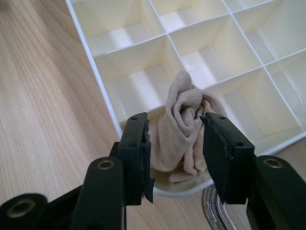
- depth at the beige cloth at (185, 129): 129 millimetres
- dist the spot at (43, 66) to the beige cloth at (185, 129): 167 millimetres
- farther from camera (the spot at (178, 190) vs the spot at (182, 170)): the spot at (182, 170)
